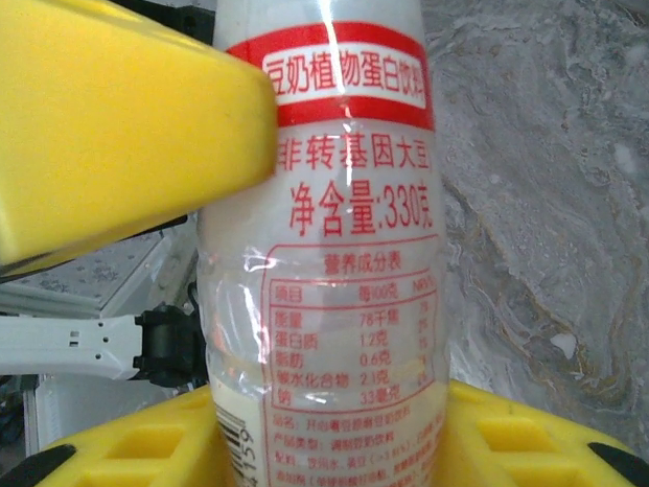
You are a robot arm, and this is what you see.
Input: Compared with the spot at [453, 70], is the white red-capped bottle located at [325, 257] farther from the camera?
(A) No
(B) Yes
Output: A
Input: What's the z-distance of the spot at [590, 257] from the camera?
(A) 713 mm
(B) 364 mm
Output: B
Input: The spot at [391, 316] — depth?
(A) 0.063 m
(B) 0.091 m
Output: A
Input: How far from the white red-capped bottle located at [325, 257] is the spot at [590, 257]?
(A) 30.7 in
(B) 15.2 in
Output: B
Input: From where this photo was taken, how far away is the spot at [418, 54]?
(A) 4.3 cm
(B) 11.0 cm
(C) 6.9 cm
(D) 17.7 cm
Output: C
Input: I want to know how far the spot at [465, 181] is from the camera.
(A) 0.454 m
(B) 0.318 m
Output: A
